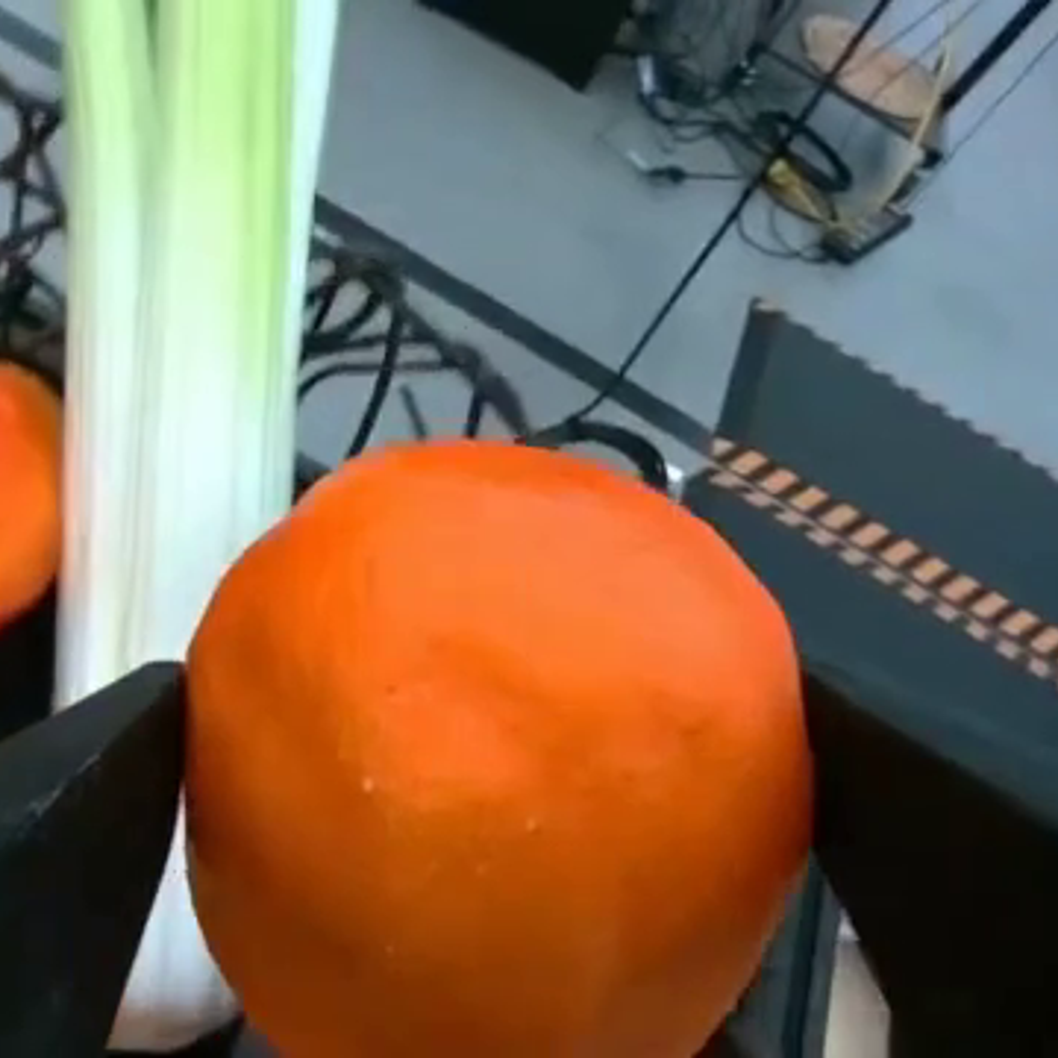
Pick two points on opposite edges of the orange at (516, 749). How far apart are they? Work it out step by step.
True size ≈ 6.0 cm
Endpoints: (189, 749), (806, 749)
Size in pixels = 806 - 189 = 617 px
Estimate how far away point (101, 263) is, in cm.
17.3
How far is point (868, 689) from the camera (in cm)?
9.4
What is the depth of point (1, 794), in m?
0.071
